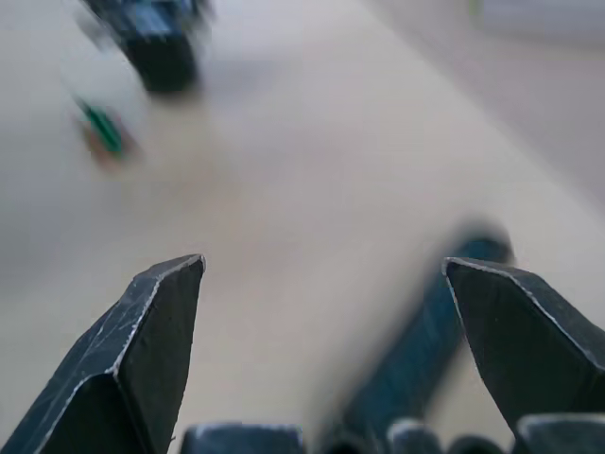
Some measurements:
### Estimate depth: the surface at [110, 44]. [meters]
0.278 m

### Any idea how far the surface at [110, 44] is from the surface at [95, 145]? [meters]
0.094 m

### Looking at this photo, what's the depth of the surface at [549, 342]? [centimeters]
6.5 cm

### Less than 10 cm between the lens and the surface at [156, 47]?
No

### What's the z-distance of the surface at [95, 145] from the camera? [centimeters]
23.8 cm

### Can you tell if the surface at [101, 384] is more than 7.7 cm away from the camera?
No

